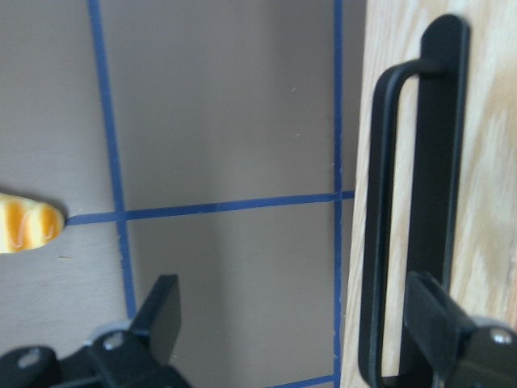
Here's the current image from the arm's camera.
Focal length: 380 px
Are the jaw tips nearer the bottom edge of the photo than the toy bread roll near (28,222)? yes
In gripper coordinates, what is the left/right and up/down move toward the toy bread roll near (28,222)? left: 0.229 metres, then down: 0.026 metres
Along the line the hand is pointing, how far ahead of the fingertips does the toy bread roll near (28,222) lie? 0.175 metres
